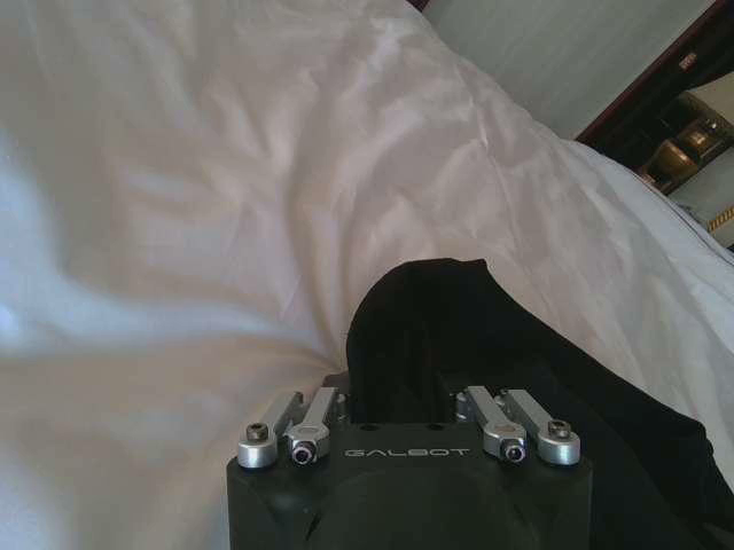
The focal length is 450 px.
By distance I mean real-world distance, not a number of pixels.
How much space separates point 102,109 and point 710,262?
1163 millimetres

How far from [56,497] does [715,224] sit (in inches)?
103.05

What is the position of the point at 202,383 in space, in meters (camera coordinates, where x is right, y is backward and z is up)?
(-0.056, -0.153, -0.034)

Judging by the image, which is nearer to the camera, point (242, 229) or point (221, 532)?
point (221, 532)

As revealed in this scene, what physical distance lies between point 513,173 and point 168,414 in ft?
1.877

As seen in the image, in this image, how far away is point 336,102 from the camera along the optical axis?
0.414 m

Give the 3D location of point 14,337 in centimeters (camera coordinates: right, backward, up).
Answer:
(-10.6, -13.4, -1.7)

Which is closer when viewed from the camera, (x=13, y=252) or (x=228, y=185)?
(x=13, y=252)

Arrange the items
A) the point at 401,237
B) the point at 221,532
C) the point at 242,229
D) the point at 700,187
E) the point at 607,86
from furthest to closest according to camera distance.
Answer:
1. the point at 607,86
2. the point at 700,187
3. the point at 401,237
4. the point at 242,229
5. the point at 221,532

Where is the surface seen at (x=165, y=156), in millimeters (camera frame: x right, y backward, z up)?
(-100, -220, 61)

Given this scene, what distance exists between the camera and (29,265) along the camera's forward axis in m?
0.146

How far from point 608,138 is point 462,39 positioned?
1269 mm

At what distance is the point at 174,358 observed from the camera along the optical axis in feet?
0.510

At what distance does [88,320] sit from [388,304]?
4.80 inches

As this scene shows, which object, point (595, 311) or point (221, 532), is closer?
point (221, 532)

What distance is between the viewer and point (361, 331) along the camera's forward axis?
199 mm

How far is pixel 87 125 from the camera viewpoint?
7.51 inches

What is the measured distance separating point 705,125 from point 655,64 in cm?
116.3

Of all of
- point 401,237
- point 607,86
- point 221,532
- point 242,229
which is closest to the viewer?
point 221,532

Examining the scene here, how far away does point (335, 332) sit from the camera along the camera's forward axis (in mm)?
210

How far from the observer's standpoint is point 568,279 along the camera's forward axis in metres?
0.462

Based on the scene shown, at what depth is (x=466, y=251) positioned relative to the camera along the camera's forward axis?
0.348 metres

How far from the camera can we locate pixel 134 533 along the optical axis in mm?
113
